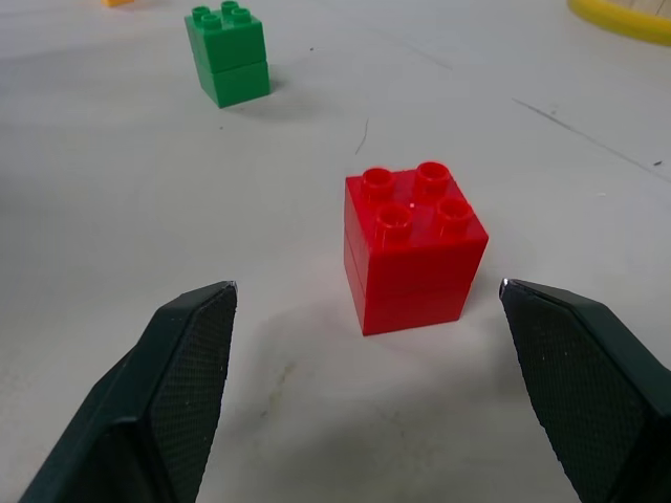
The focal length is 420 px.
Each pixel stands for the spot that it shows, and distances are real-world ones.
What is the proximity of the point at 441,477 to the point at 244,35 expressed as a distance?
19.7 centimetres

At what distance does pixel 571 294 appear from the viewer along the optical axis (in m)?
0.082

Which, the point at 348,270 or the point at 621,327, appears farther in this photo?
the point at 348,270

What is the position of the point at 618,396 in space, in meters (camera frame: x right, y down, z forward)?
(0.043, 0.022, 0.062)

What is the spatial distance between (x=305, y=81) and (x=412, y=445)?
199 mm

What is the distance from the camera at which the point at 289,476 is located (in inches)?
3.62

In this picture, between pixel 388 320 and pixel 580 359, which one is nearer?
pixel 580 359

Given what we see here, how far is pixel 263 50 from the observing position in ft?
0.672

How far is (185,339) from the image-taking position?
0.224ft

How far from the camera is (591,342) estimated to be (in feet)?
0.223

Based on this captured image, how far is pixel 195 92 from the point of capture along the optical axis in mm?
225

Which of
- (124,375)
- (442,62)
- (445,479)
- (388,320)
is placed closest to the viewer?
(124,375)

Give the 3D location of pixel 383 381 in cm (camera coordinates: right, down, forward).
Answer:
(1.4, 3.4, 10.9)

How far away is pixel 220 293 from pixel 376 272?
0.036 meters

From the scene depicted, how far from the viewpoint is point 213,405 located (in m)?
0.081

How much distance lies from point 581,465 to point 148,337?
0.251 feet

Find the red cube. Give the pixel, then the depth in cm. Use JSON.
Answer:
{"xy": [415, 246], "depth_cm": 9.6}

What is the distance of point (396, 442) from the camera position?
3.84 inches
